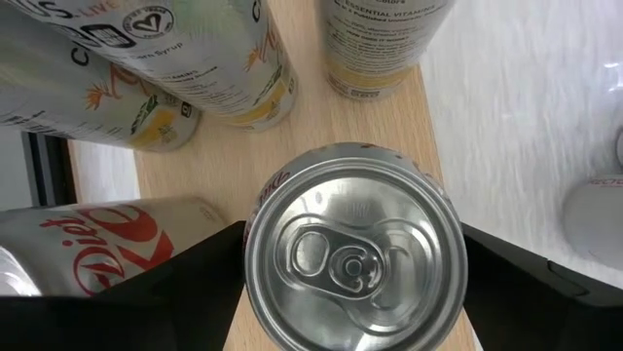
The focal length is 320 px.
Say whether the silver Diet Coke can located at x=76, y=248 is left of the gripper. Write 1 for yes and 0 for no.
1

